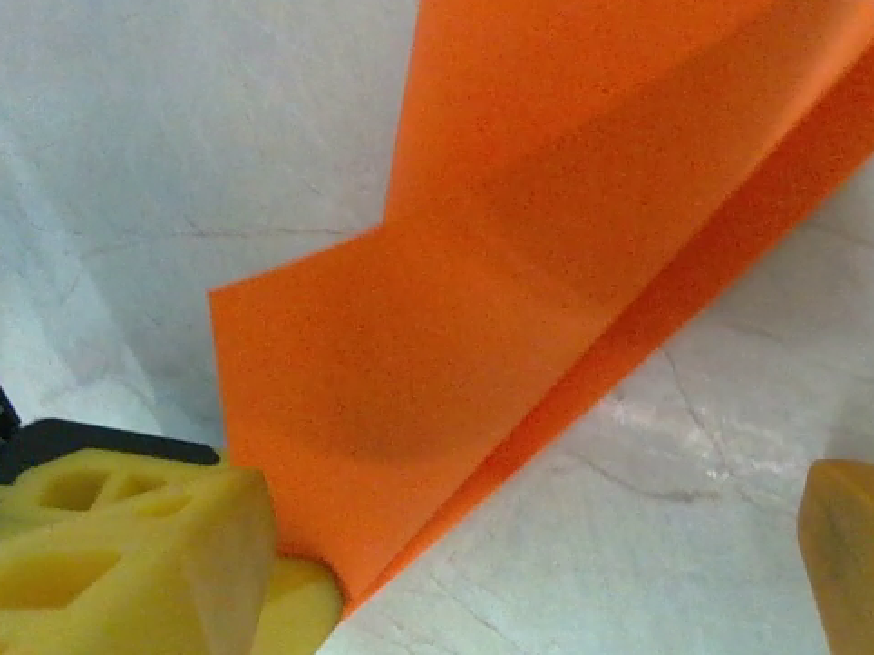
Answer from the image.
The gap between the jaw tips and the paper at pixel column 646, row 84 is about 58 millimetres.
